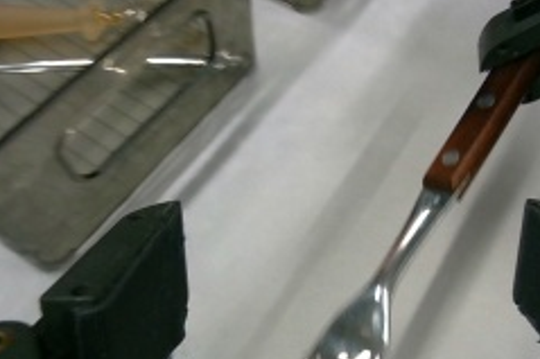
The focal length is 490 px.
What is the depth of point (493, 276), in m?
0.211
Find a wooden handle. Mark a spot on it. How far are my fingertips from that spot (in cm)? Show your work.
Where the fingertips would meet: at (355, 229), depth ≈ 11.4 cm
Wooden handle: at (509, 82), depth ≈ 17.3 cm
Ahead = object depth - fingertip depth = 17.3 - 11.4 = 5.9 cm
Right of the fingertips ≈ 6.0 cm
Down from the fingertips ≈ -4.8 cm
Straight-line distance = √(ahead² + right² + down²) = √(5.9² + 6.0² + (-4.8)²) = 9.7 cm
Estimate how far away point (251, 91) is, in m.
0.259
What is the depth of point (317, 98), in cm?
25.7
